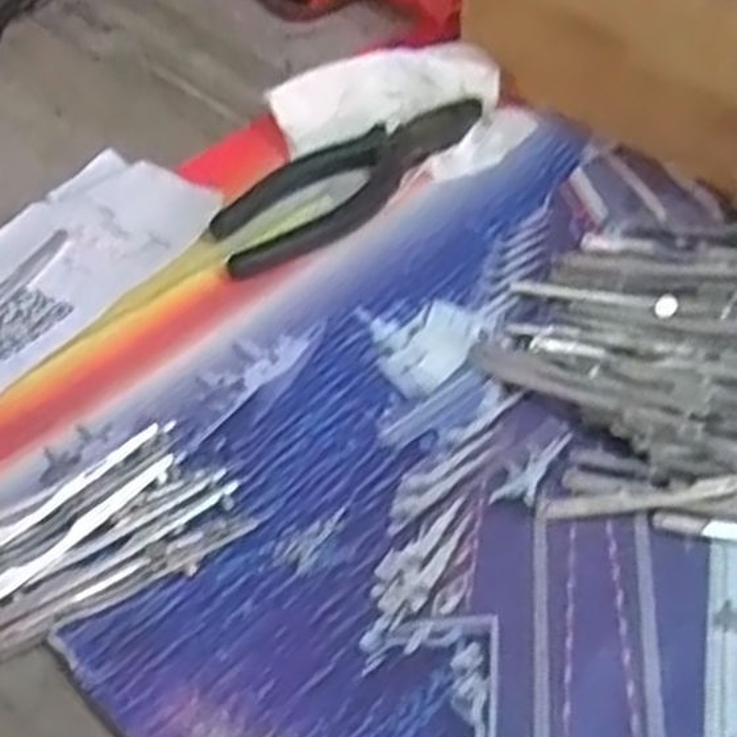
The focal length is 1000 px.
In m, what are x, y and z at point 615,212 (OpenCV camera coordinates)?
(0.120, -0.075, 0.499)

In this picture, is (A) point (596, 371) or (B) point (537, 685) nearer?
(B) point (537, 685)

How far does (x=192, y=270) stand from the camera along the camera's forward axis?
48.0 centimetres

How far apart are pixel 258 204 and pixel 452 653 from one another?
0.254 meters

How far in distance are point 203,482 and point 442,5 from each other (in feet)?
1.157

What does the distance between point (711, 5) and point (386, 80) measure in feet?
0.543

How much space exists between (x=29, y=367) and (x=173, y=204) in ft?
0.386

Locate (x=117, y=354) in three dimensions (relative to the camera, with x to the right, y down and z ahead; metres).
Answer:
(-0.111, -0.006, 0.443)

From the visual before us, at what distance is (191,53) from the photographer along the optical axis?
0.608 m

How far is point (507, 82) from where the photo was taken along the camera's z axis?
0.560 meters

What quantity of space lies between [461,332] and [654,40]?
167 millimetres

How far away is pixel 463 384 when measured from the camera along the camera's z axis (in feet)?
1.413

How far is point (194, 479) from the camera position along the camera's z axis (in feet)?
1.293

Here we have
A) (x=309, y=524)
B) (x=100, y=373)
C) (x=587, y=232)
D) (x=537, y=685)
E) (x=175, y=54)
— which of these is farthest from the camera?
(x=175, y=54)

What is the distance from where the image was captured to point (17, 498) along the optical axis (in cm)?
39.0

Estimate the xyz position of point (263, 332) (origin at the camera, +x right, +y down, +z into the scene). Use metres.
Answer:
(-0.047, -0.016, 0.453)

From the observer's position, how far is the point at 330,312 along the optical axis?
18.09 inches

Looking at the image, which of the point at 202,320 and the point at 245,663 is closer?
the point at 245,663

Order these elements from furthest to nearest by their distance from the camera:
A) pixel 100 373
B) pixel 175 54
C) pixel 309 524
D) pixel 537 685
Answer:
pixel 175 54, pixel 100 373, pixel 309 524, pixel 537 685

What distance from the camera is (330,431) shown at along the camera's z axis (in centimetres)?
41.3

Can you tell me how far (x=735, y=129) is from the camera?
18.94 inches

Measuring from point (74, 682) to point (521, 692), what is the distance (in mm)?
156

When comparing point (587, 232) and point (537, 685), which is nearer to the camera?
point (537, 685)
